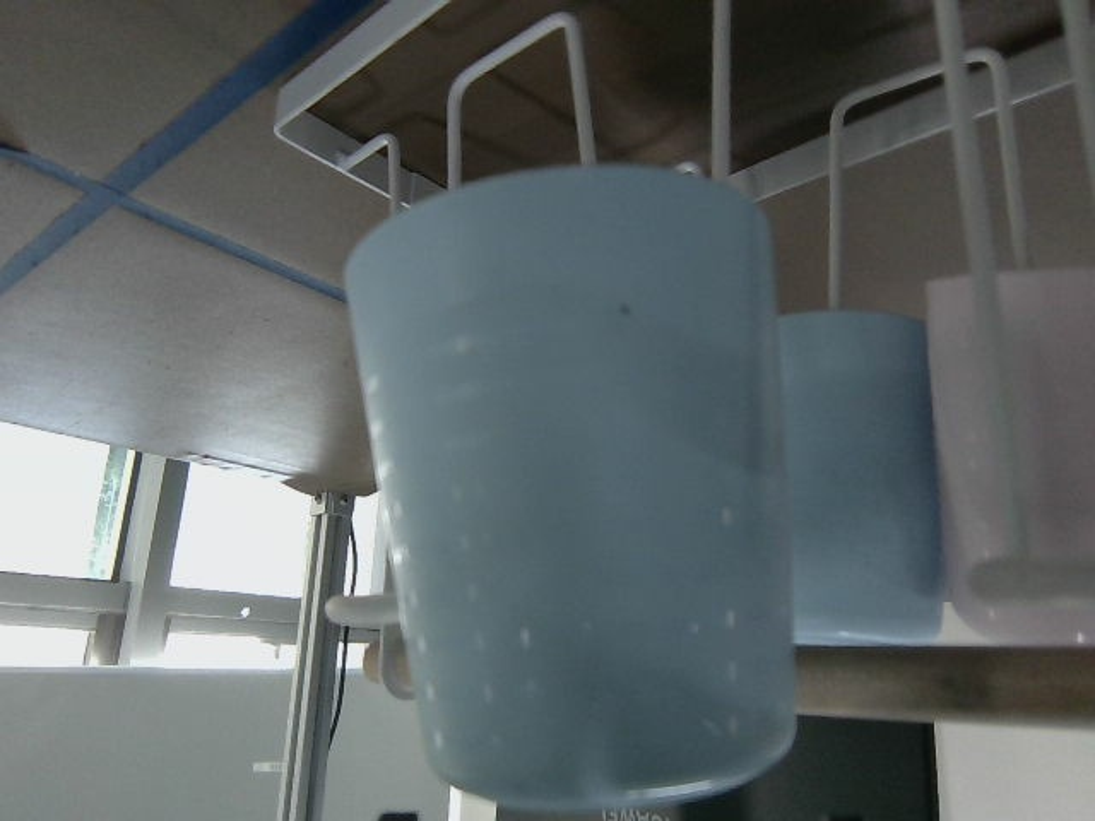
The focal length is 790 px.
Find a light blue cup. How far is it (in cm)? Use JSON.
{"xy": [565, 325], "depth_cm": 12.2}
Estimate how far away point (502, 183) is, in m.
0.127
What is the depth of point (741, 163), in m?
0.275
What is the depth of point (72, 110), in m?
0.256
